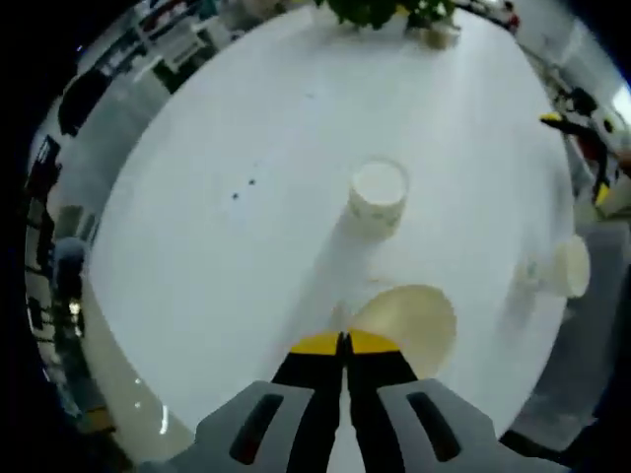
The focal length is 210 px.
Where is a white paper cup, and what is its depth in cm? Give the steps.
Pixel: (378, 196)
Opposite edges: (350, 191), (405, 202)
Size in the image = √((405 - 350)² + (202 - 191)²) = 56 px
Real size ≈ 5.0 cm
Distance from the camera = focal length × real size / size in the image = 210 × 5.0 / 56 = 18.8 cm
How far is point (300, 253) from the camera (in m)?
0.258
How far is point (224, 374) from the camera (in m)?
0.233
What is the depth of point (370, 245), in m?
0.252
